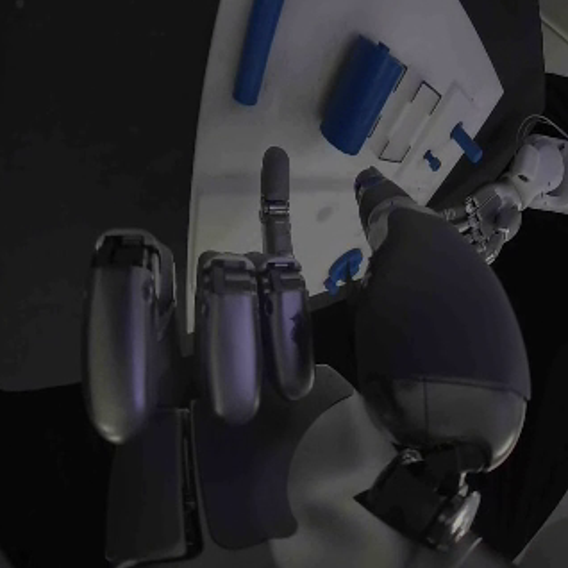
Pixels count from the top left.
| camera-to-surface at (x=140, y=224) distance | 14.5 centimeters |
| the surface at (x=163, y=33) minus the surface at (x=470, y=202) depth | -27.1 centimeters |
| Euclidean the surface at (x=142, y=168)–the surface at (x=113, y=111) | 3.3 centimeters |
